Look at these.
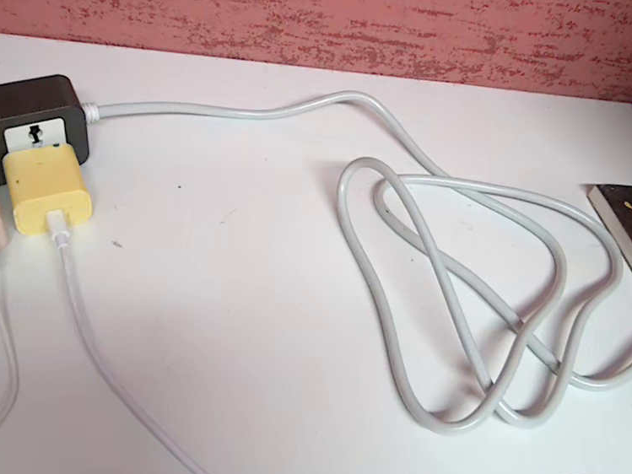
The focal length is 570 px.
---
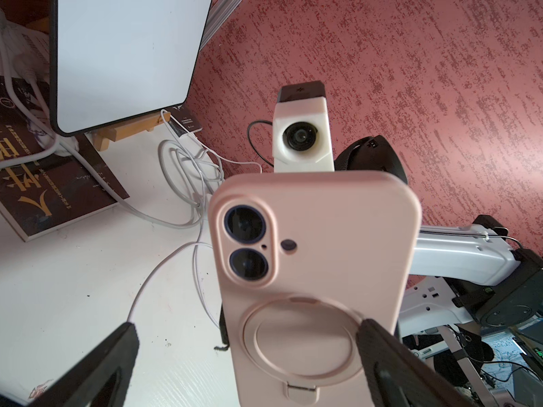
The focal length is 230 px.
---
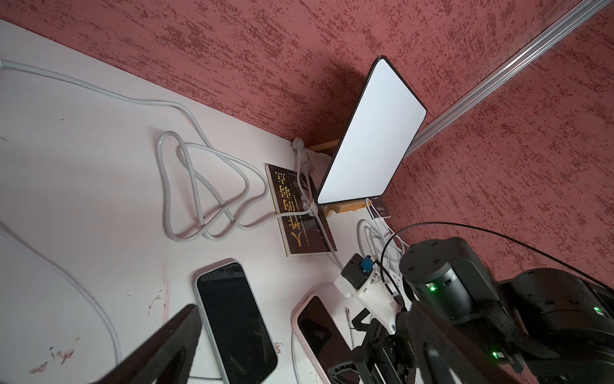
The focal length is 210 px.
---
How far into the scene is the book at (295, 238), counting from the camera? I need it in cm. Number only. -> 43.8
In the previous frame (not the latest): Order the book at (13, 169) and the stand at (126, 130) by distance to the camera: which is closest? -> book
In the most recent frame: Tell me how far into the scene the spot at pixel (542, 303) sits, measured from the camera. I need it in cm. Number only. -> 19.6
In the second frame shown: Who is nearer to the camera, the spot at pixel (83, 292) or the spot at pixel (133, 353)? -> spot at pixel (133, 353)
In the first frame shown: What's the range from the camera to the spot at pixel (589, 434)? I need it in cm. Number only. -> 33.1
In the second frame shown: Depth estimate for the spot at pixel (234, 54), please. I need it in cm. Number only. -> 66.2
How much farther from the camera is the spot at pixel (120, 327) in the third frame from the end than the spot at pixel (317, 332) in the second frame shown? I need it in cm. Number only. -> 20.9
